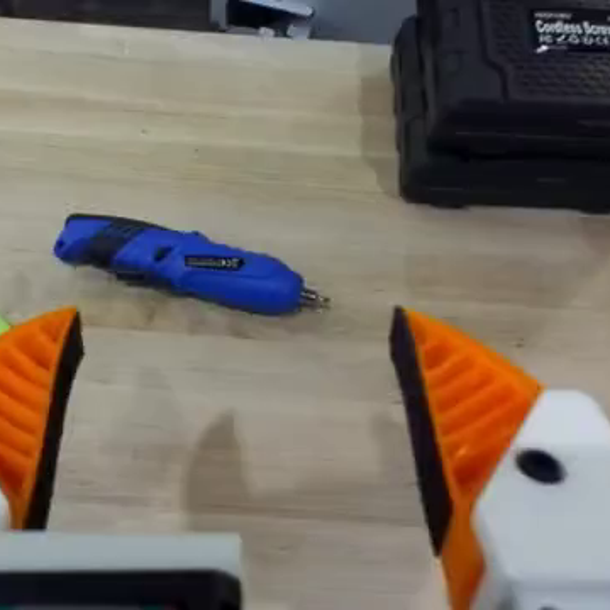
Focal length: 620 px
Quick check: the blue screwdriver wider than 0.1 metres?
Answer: No
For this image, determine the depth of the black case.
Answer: The z-distance from the camera to the black case is 0.45 metres.
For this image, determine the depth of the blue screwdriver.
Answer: From the lens, the blue screwdriver is about 0.49 metres away.
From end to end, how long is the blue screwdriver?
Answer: Physically, the blue screwdriver is about 0.22 metres in length.
